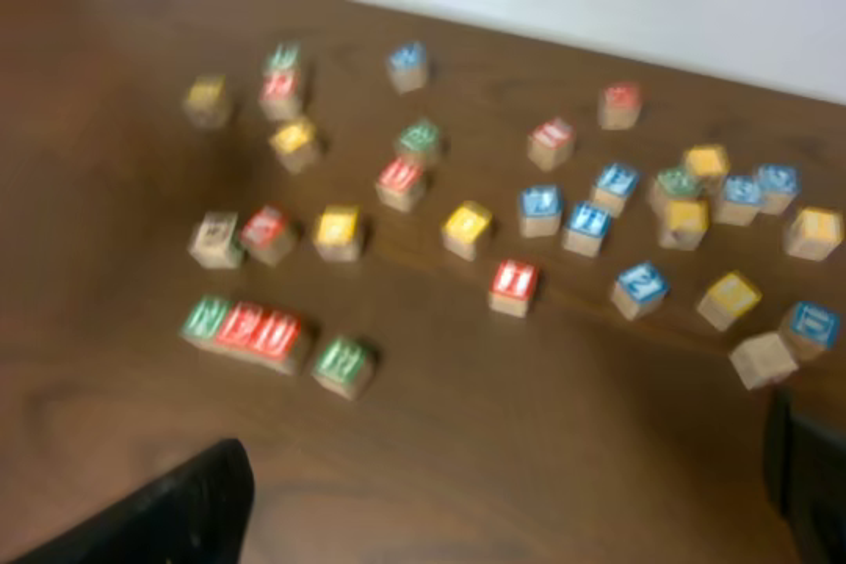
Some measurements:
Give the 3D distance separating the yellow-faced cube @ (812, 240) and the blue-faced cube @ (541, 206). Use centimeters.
Around 23.6 cm.
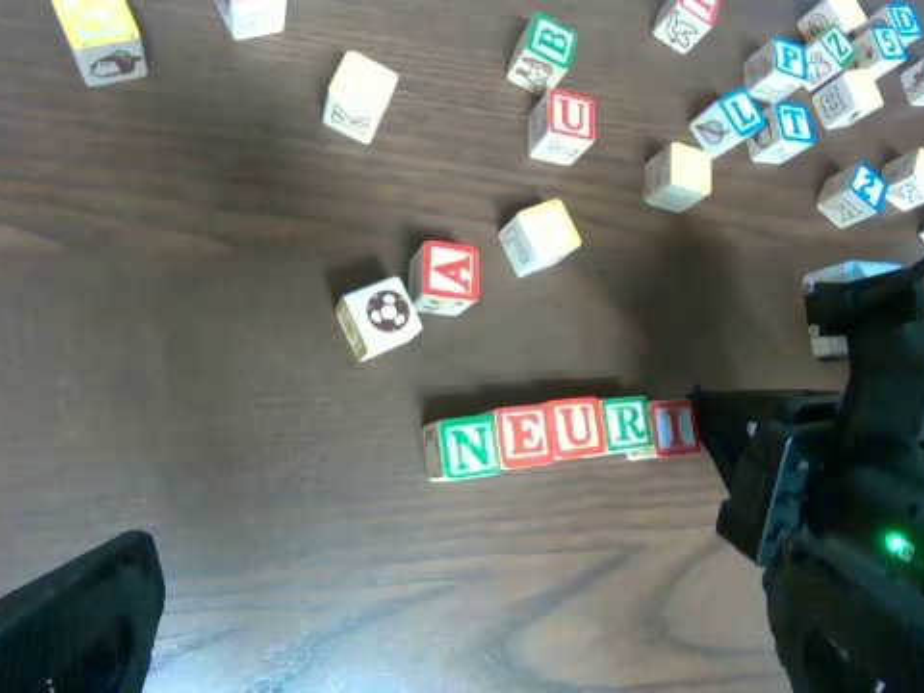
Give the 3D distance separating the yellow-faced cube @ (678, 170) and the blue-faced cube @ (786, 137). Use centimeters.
Around 10.3 cm.
